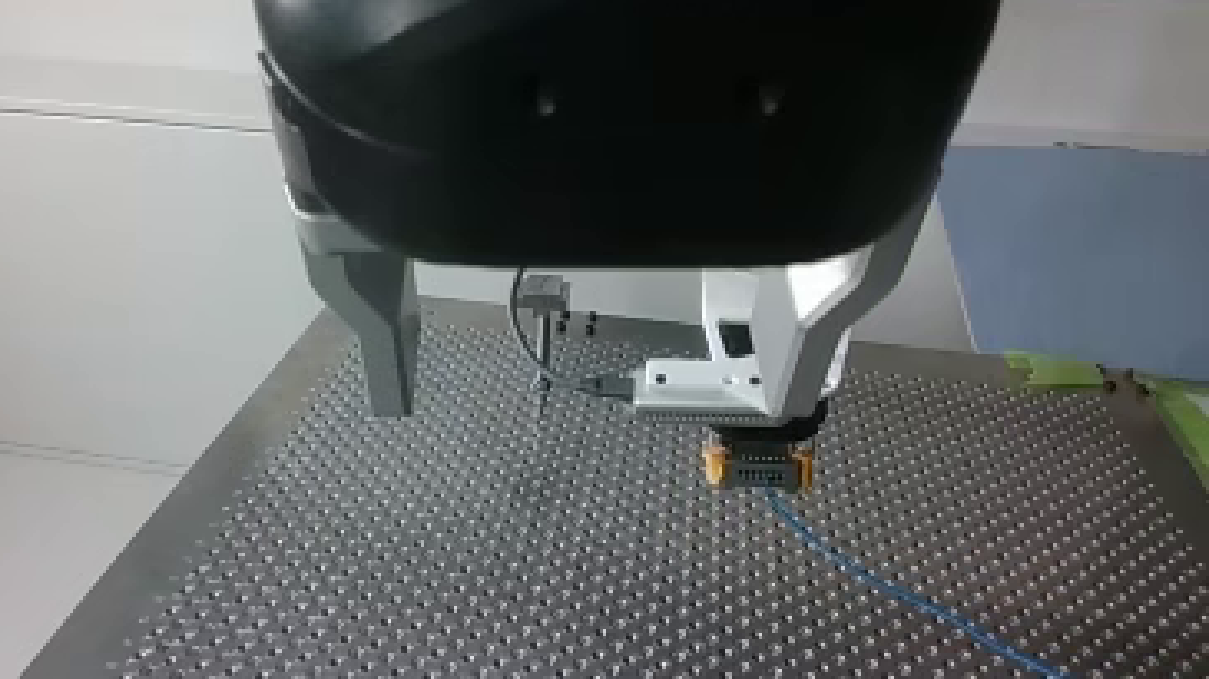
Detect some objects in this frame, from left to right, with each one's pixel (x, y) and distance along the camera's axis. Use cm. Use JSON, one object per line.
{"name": "green tape", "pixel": [1041, 369], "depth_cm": 98.2}
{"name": "blue panel", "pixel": [1101, 256], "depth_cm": 118.6}

